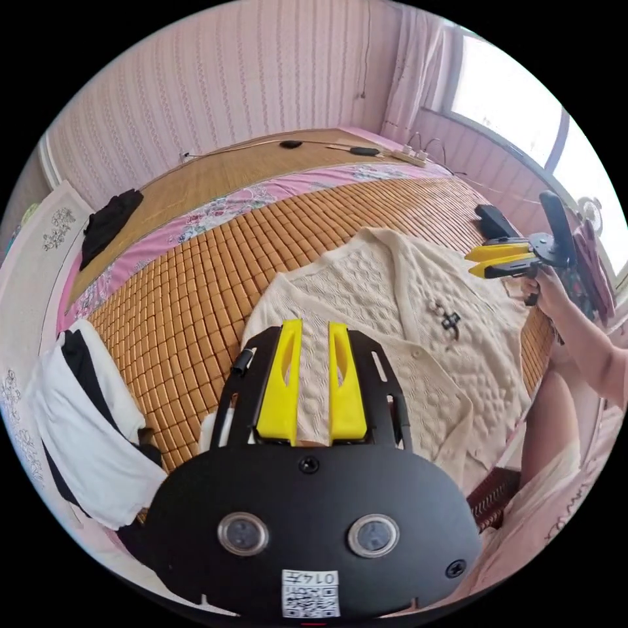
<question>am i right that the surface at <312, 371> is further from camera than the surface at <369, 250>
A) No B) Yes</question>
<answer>A</answer>
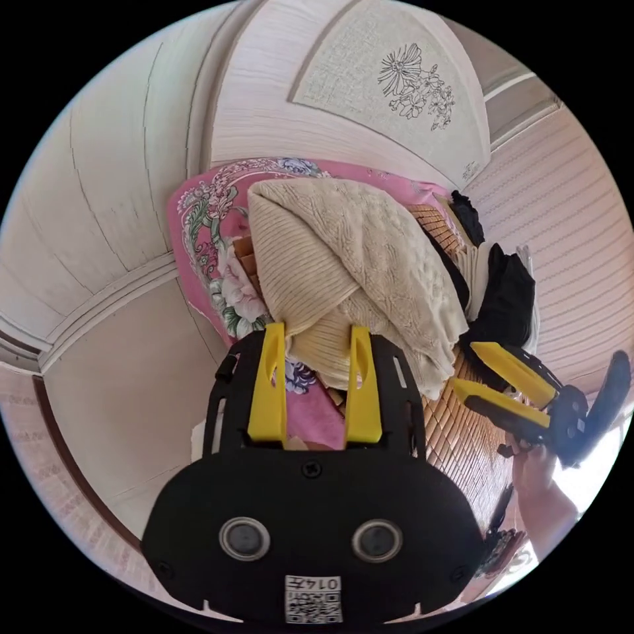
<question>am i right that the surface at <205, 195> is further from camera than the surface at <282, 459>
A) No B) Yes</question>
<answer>B</answer>
